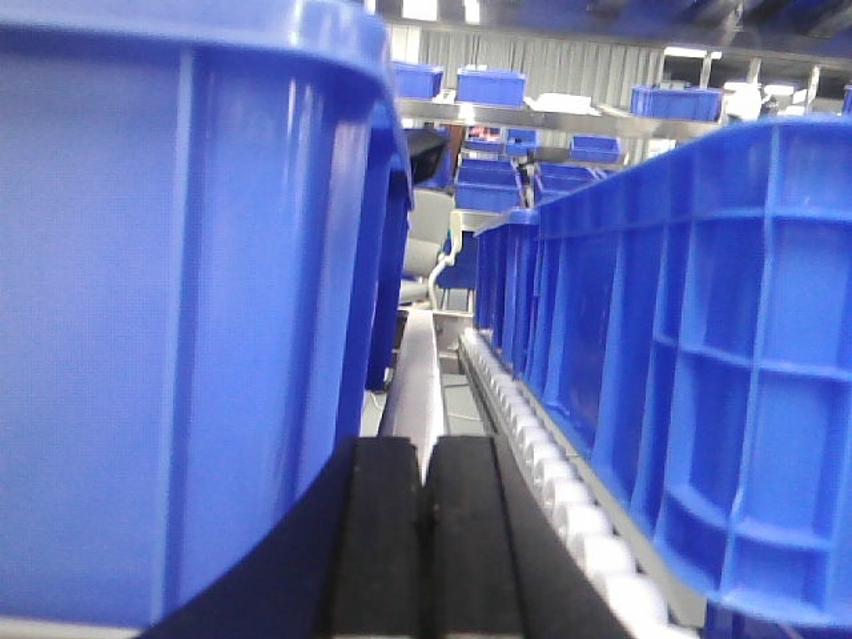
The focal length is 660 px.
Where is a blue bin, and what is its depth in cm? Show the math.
Pixel: (690, 369)
Edge pixels: (690, 144), (690, 583)
Apparent span = 583 - 144 = 439 px
Actual span ≈ 15.8 cm
Distance = focal length · actual span / apparent span = 660 · 15.8 / 439 = 23.8 cm
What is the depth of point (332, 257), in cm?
19.1
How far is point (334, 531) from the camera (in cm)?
8.3
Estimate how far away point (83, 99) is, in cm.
16.2
